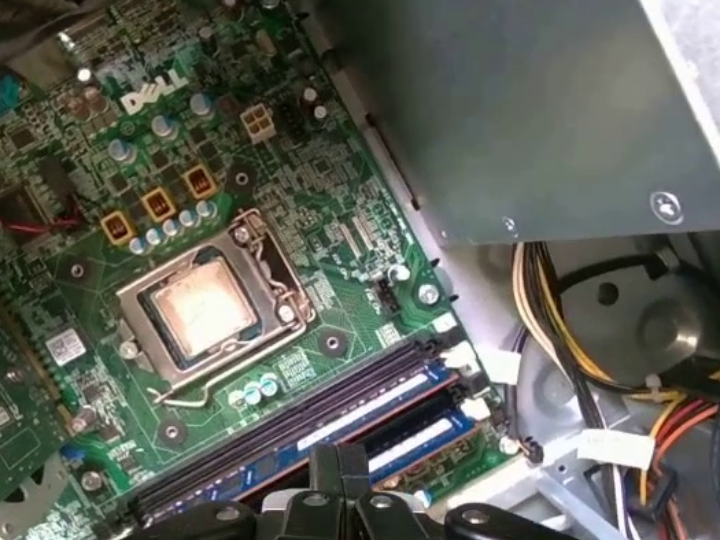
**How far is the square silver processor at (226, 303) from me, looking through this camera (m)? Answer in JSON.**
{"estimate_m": 0.213}

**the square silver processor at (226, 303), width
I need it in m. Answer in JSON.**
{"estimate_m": 0.051}

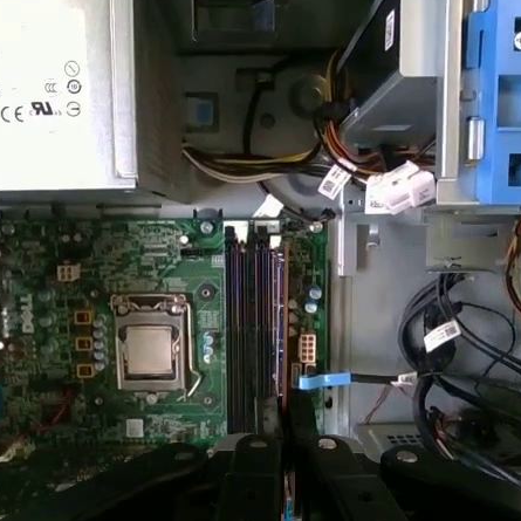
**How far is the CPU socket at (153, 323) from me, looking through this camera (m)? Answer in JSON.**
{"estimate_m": 0.309}

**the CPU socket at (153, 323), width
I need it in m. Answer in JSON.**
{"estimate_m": 0.049}

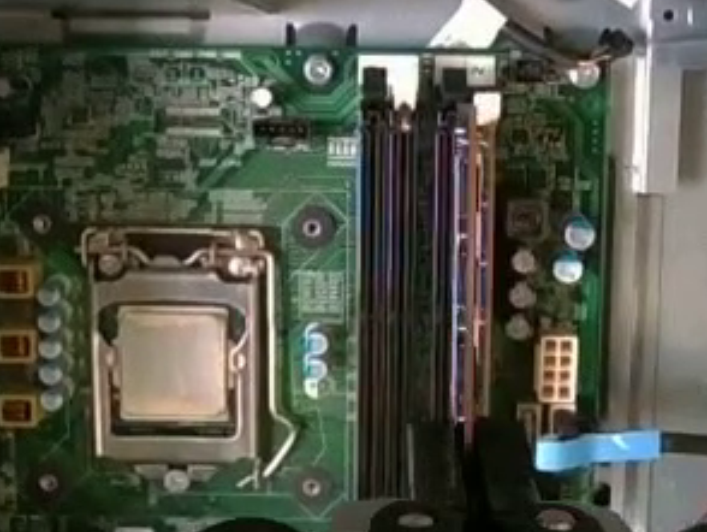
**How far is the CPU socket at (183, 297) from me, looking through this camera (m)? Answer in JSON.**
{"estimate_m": 0.261}

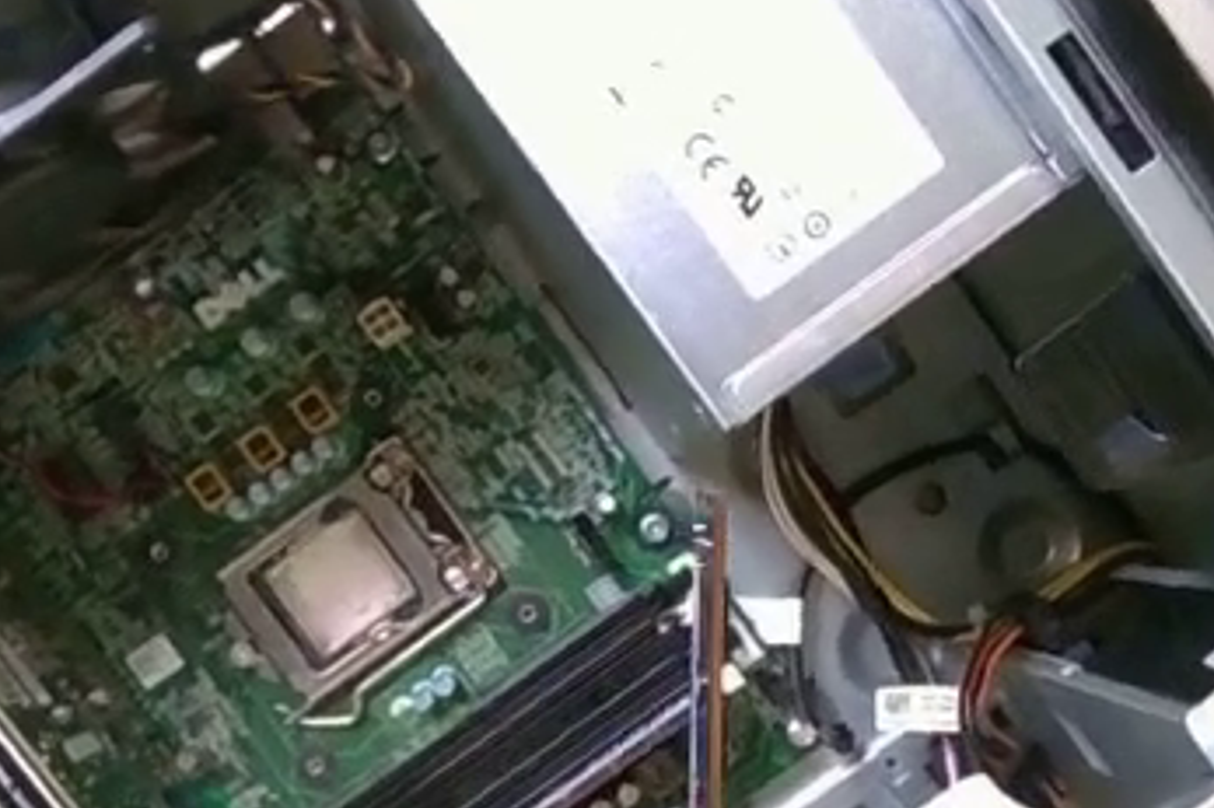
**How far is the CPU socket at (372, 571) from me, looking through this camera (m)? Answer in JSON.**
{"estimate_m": 0.390}

